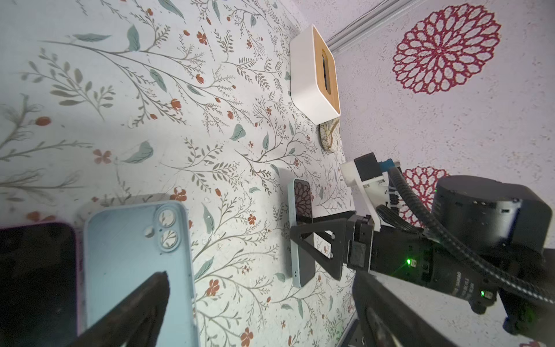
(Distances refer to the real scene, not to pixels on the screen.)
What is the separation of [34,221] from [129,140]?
3.14 inches

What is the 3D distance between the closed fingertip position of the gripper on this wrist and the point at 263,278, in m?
0.183

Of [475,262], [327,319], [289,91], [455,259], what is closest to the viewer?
[475,262]

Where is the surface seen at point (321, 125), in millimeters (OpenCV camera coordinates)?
(152, -111, 493)

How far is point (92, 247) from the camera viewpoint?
0.461 ft

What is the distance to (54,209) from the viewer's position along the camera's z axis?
0.432 ft

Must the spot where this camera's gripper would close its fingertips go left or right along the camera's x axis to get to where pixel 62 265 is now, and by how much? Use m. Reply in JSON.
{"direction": "left", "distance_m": 0.125}

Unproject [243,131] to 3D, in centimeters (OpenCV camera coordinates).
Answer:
(-2.6, -5.6, 28.6)

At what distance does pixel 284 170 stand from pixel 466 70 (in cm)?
55.4

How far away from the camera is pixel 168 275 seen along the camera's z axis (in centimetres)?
17.2

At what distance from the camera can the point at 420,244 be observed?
20.6 centimetres

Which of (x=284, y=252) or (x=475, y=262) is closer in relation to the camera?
(x=475, y=262)

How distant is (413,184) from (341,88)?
37.8 centimetres

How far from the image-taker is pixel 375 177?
0.245 m

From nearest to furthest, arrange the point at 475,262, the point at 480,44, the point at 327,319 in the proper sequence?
the point at 475,262
the point at 327,319
the point at 480,44

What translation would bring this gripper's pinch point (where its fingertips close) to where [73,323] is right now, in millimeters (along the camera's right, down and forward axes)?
(-117, 39, 28)

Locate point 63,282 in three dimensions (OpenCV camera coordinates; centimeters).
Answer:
(-12.4, 6.5, 12.2)

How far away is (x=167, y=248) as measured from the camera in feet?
0.584

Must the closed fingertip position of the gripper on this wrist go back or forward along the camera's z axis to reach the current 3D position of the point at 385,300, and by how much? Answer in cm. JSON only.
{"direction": "back", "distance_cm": 2.2}

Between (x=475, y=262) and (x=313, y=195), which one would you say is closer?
(x=475, y=262)

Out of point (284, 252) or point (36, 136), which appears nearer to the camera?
point (36, 136)

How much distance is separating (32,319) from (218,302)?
0.136m

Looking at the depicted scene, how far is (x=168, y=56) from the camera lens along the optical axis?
21.8 centimetres

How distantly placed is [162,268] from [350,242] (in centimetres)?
19.9

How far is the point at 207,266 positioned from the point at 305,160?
0.908 ft

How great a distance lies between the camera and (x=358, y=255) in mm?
223

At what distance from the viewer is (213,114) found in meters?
0.250
